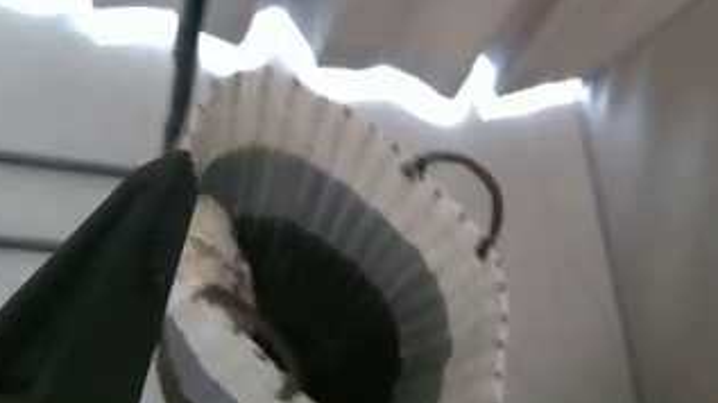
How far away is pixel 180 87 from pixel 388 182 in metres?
0.280

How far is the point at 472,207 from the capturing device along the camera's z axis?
1.443 meters

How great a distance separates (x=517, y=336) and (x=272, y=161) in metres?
0.617

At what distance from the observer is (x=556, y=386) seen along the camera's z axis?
1339 millimetres

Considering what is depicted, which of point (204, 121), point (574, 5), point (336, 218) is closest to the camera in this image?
point (204, 121)

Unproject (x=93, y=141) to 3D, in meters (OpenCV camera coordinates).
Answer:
(-0.444, -0.103, 1.267)

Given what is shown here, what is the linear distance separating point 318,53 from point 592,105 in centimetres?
64.6

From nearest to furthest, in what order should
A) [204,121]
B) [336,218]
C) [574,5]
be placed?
1. [204,121]
2. [336,218]
3. [574,5]

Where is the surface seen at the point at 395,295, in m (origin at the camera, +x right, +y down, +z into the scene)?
(0.057, 0.138, 1.096)

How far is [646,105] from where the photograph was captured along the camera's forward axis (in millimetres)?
1465

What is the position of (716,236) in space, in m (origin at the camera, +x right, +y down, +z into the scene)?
(0.639, 0.062, 1.257)

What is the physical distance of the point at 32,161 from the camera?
1.217 m

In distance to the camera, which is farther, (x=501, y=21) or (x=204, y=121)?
(x=501, y=21)

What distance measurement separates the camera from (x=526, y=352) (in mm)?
1353

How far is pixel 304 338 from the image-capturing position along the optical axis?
1.173 m

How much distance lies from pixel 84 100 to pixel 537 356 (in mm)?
931

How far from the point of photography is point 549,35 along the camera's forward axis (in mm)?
1455

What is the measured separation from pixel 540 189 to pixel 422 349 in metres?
0.595

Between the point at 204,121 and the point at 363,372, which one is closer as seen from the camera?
the point at 204,121

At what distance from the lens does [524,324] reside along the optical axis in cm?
137.4

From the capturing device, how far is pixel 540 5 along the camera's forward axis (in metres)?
1.396

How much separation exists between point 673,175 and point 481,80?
0.447 meters

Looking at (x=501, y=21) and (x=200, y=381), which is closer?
(x=200, y=381)
